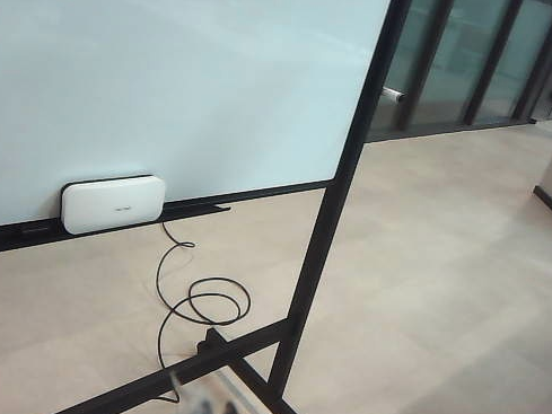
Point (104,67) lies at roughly 56.4 cm from the camera.
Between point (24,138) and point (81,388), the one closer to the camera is point (24,138).
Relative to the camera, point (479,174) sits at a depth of 358.3 cm.
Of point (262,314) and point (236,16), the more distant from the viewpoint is point (262,314).
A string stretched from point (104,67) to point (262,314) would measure 120.8 cm.
